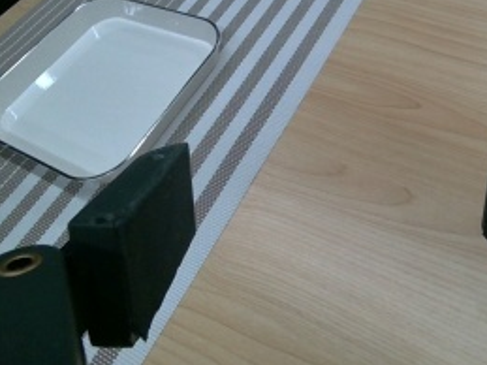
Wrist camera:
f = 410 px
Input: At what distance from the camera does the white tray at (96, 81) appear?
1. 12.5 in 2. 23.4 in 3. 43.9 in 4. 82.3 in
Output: 1. 12.5 in
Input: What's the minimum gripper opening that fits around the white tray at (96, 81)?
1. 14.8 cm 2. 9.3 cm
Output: 1. 14.8 cm
